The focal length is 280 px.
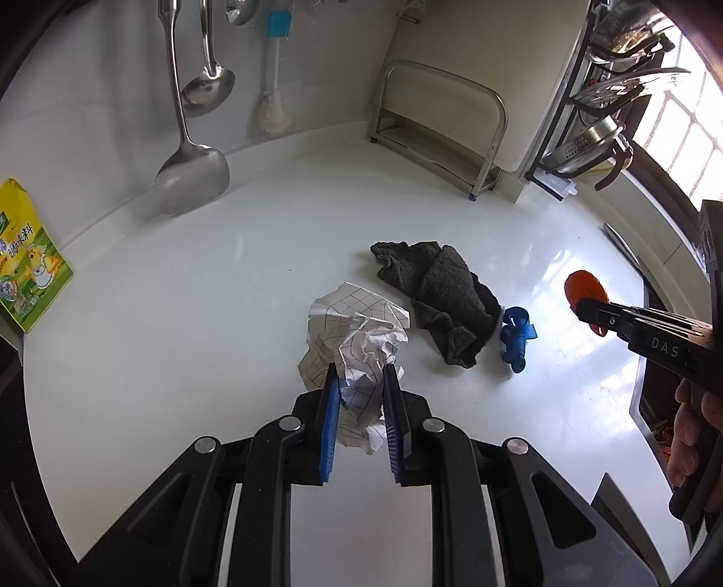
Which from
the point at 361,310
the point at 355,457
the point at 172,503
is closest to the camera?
the point at 172,503

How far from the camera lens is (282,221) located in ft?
0.960

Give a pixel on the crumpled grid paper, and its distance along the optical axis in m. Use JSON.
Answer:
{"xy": [357, 334], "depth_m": 0.112}

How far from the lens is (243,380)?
192mm

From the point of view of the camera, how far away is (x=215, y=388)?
0.184 meters

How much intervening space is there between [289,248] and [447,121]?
0.292 m

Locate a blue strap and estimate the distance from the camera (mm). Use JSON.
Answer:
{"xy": [515, 334], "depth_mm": 217}

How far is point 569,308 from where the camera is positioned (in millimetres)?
277

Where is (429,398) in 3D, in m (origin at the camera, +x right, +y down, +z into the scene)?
(0.053, 0.075, 0.202)

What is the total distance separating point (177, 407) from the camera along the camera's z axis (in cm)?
16.9

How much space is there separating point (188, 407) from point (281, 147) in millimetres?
356

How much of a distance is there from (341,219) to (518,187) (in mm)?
299

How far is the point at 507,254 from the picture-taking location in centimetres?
31.1

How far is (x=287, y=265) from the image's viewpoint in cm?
25.8

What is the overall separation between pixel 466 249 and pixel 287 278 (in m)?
0.203

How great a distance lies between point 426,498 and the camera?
0.157 metres

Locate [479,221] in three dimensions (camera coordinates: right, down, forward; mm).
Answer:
(160, -110, 341)

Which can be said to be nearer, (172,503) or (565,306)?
(172,503)

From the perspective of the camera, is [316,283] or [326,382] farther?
[316,283]

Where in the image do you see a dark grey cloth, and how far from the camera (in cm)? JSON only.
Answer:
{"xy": [434, 293], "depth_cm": 23.5}
